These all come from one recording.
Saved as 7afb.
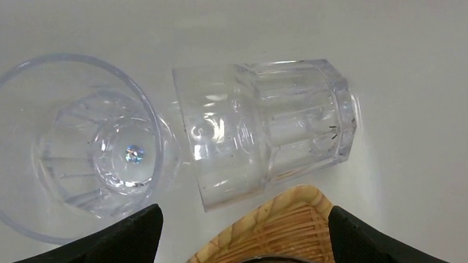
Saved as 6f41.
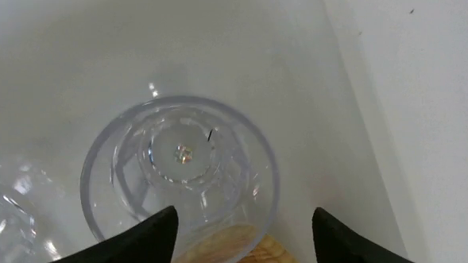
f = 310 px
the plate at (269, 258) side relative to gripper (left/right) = right
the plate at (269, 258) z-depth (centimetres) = 21.8
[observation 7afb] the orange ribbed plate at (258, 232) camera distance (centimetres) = 19.5
